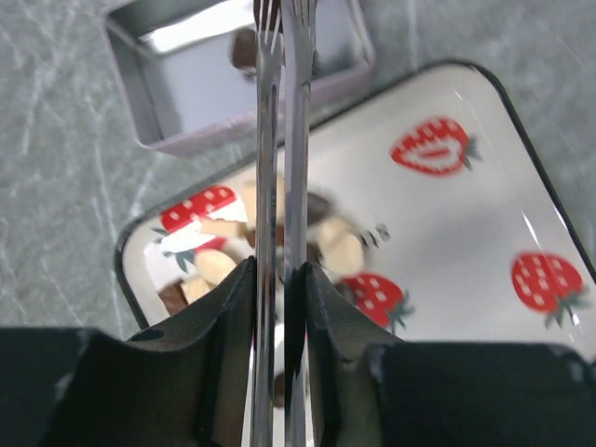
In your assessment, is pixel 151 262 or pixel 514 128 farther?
pixel 151 262

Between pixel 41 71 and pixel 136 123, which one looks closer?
pixel 136 123

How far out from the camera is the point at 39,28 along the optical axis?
13.55 inches

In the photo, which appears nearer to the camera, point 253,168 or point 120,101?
point 253,168

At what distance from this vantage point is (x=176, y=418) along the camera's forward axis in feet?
0.195

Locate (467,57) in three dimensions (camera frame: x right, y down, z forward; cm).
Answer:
(13.7, -13.6, 29.1)

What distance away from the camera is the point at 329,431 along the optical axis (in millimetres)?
71

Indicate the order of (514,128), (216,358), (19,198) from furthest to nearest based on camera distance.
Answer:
1. (19,198)
2. (514,128)
3. (216,358)

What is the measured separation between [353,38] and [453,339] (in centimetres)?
26.3

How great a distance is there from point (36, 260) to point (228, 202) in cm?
20.8

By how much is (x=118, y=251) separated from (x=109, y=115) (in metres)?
0.128

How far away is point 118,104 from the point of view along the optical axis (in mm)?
336

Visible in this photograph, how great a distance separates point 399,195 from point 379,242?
0.139 ft

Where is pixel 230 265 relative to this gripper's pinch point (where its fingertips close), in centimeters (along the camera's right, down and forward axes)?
(-5.0, 1.6, 15.8)

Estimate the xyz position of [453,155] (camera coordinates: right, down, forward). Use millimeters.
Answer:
(125, -56, 291)

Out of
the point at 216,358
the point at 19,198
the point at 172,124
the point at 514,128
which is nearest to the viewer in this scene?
the point at 216,358

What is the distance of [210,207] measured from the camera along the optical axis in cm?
31.9

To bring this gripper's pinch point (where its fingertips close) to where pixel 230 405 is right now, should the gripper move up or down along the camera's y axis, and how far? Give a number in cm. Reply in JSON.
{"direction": "down", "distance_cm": 2.9}

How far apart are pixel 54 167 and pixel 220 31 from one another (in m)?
0.204

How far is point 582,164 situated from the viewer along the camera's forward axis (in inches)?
11.12

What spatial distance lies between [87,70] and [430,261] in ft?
1.168

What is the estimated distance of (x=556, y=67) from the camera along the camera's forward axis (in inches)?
11.11

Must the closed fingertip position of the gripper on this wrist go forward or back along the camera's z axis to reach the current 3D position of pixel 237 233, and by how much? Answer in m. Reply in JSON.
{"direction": "forward", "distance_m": 0.154}

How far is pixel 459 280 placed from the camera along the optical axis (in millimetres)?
296

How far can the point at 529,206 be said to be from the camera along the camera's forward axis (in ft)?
0.925

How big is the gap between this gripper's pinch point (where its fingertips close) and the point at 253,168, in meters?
0.172

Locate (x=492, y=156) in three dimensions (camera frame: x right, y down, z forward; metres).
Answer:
(0.155, -0.055, 0.286)
